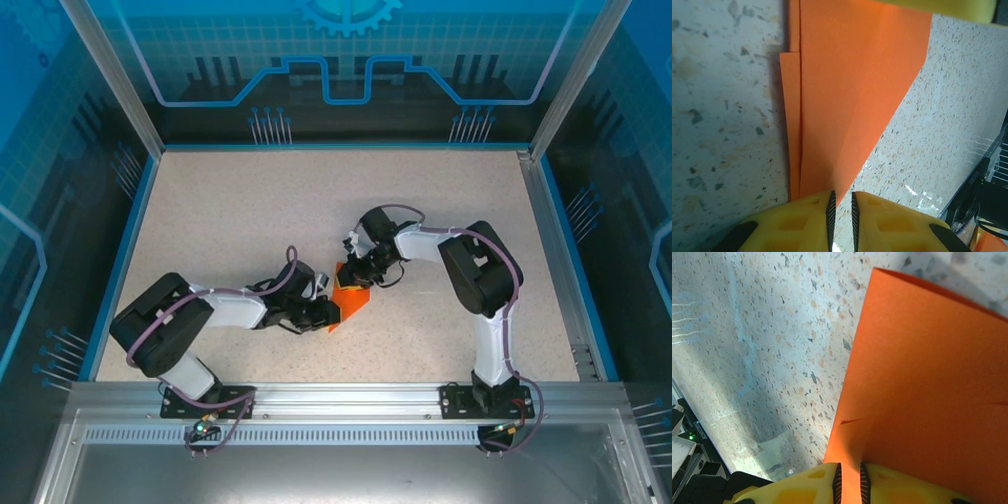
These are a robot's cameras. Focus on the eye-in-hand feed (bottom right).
Query: What's the depth of the paper at pixel (945, 407) in this frame in m? Tell me briefly.
Result: I'd estimate 0.055 m.
Query: Please report the distance between the lens and point (749, 502). Report lengths in m. Tell me briefly.
Result: It's about 0.061 m away.
Query: How do point (697, 380) and point (915, 406) compare, which is closer to the camera? Tell me briefly.
Result: Going with point (915, 406).
Query: Does the camera see point (847, 377) from a shorter distance than point (714, 404)?
Result: Yep.
Query: So how far away from us is point (879, 317) in this picture in m? Tell me briefly.
Result: I'd estimate 0.061 m.
